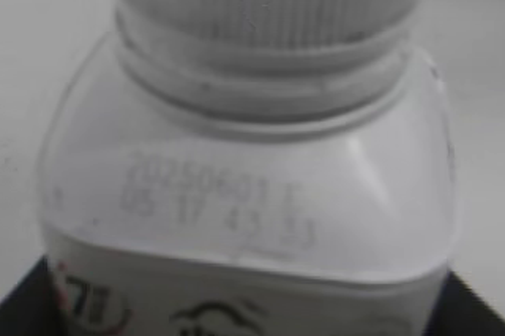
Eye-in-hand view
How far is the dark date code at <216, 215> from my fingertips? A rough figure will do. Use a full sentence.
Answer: The gap between the jaw tips and the dark date code at <216, 215> is about 4 centimetres.
